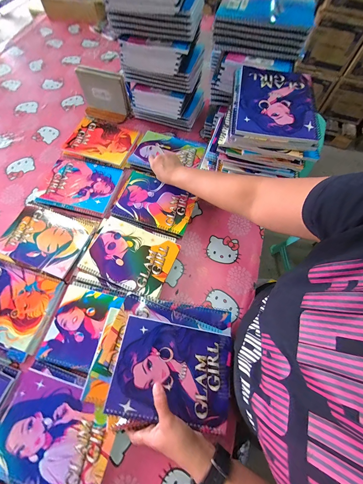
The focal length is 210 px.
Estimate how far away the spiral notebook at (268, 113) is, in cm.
41.0
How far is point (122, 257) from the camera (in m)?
0.490
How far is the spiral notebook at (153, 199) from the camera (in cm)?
56.7
